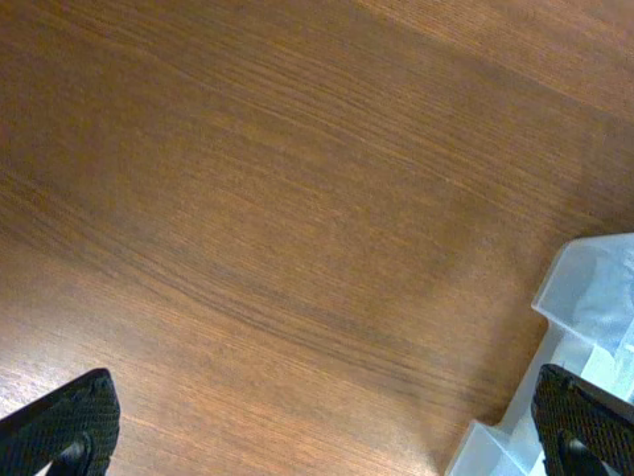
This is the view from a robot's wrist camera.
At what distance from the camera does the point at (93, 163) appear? Approx. 34.4 centimetres
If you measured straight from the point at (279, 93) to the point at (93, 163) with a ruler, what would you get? Approx. 15.8 centimetres
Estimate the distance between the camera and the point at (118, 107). Approx. 34.2 centimetres
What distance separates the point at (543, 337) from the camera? Approx. 34.8 centimetres
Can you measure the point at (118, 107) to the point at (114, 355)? Approx. 19.7 centimetres
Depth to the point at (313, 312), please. Approx. 34.7 centimetres
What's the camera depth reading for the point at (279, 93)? Approx. 34.2 centimetres
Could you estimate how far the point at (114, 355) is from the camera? Approx. 34.8 centimetres
